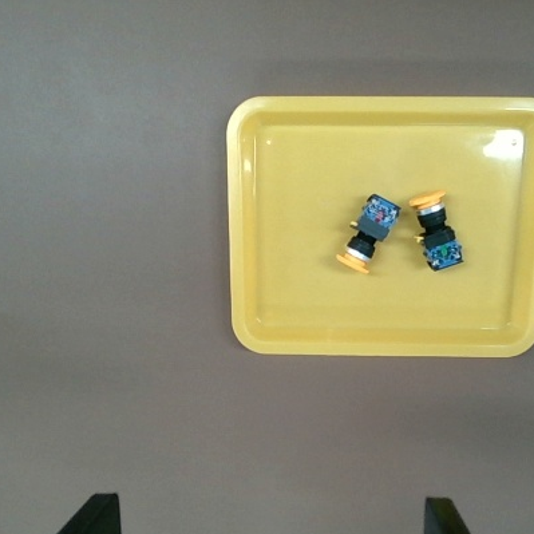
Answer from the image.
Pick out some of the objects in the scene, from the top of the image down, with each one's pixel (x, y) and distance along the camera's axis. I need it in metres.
1. small toy figure: [379, 214], 0.528 m
2. small toy figure: [442, 250], 0.534 m

